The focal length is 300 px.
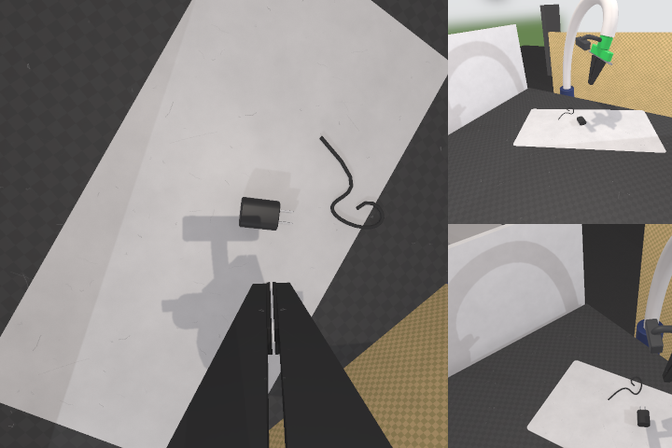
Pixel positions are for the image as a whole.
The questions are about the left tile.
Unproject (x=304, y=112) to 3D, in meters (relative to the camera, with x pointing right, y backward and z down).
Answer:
(0.091, -0.321, -0.123)

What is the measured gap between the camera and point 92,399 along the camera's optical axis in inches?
13.75

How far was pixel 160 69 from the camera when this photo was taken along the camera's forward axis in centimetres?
32.0

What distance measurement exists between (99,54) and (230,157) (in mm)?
158

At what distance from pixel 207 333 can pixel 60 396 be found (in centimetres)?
16.2

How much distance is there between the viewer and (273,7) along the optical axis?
0.313 metres

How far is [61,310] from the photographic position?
1.119 feet

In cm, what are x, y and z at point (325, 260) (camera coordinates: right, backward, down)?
(12.0, -33.5, 4.3)

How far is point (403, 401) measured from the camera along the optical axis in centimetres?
56.8

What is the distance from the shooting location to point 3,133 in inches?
12.86

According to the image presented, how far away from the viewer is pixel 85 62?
1.051ft

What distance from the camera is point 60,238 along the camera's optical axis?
13.18 inches

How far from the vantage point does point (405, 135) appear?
32.2 cm

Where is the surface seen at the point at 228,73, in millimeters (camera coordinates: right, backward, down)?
(8, -319, -157)
